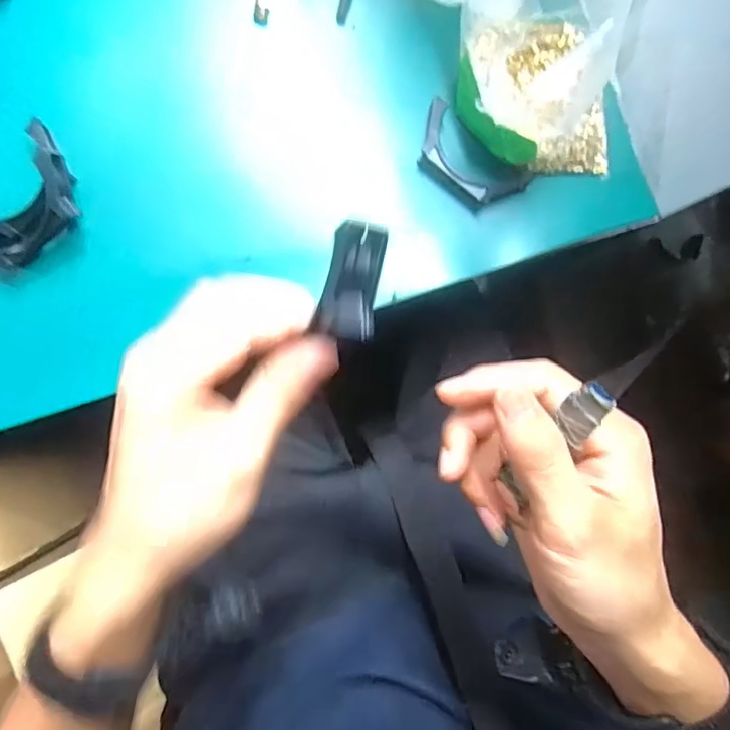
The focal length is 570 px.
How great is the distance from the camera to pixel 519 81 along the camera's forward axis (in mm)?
419

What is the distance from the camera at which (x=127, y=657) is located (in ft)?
0.833

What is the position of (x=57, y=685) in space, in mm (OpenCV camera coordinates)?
(-131, 136, 244)

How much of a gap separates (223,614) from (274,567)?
0.212 meters

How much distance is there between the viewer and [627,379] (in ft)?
3.304

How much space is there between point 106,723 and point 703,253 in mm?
1025

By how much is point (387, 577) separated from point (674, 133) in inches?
15.64

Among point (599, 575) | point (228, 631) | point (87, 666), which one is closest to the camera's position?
point (599, 575)

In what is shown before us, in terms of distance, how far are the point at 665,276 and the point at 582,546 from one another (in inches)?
34.94

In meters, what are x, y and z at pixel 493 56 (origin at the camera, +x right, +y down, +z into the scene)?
(0.093, -0.225, 0.406)

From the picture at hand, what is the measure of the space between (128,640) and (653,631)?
216 millimetres

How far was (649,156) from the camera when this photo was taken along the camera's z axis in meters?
0.417

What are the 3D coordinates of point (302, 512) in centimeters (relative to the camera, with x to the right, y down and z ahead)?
(-5.6, 13.1, 51.0)

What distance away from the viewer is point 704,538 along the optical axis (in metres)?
0.950

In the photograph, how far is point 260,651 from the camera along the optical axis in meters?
0.453

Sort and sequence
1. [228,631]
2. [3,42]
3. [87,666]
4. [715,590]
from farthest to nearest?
1. [715,590]
2. [3,42]
3. [228,631]
4. [87,666]

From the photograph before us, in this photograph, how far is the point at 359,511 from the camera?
0.506 metres

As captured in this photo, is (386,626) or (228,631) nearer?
(228,631)

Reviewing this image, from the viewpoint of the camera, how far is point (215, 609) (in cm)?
28.0

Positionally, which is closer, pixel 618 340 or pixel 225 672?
pixel 225 672

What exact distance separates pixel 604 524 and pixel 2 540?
47.0cm

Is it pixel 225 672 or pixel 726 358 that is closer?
pixel 225 672

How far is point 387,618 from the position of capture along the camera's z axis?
0.456 m
